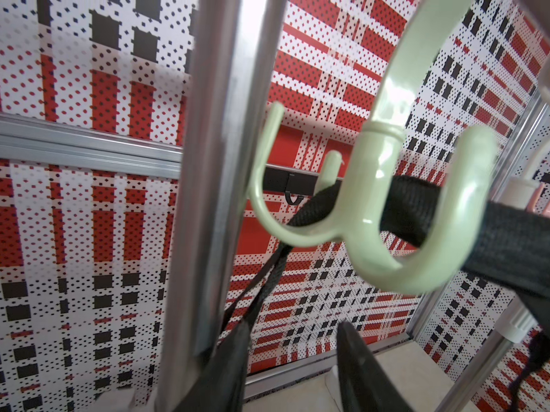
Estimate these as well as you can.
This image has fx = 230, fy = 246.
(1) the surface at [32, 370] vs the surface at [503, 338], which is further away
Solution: the surface at [32, 370]
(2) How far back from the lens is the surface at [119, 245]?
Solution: approx. 312 mm
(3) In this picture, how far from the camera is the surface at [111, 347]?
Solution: approx. 380 mm
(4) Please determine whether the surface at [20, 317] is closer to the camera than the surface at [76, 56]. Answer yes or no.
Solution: no
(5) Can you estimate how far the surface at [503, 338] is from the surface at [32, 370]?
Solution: approx. 629 mm
